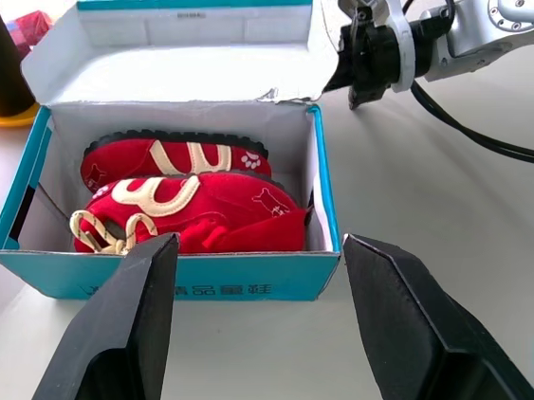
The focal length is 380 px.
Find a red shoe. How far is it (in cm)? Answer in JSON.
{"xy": [132, 154], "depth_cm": 28.0}
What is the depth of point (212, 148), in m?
0.284
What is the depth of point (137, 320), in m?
0.065
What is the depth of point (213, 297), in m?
0.272
